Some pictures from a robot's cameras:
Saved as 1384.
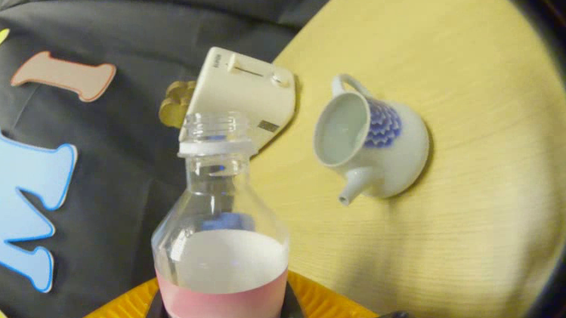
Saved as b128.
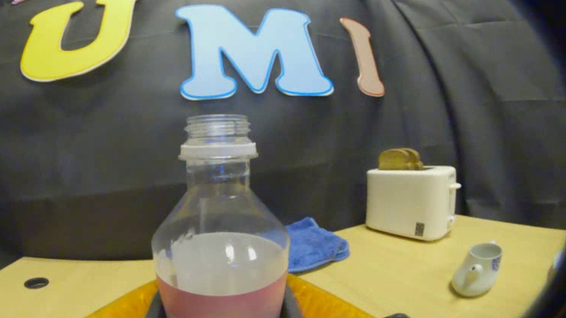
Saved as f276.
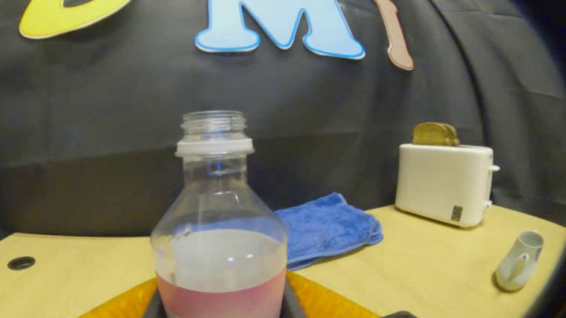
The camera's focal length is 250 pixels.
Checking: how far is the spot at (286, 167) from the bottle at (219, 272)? about 40.5 centimeters
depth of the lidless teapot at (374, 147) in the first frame about 15.0 centimeters
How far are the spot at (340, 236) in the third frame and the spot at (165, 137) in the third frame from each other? about 35.4 centimeters
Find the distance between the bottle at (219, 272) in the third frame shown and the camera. about 7.7 centimeters
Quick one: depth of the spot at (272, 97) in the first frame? about 36.5 centimeters
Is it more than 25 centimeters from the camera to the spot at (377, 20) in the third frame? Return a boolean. true
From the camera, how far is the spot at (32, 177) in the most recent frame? about 27.7 centimeters
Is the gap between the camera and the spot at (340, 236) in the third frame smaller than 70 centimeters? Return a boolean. true
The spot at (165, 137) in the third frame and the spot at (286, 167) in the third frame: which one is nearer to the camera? the spot at (165, 137) in the third frame
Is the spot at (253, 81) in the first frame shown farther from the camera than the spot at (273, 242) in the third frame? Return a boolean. true
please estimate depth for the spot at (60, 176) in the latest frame about 30.5 centimeters
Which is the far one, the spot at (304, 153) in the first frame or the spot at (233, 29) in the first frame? the spot at (233, 29) in the first frame
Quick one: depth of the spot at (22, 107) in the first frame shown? about 32.6 centimeters
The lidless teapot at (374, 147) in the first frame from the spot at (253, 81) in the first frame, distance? about 26.1 centimeters
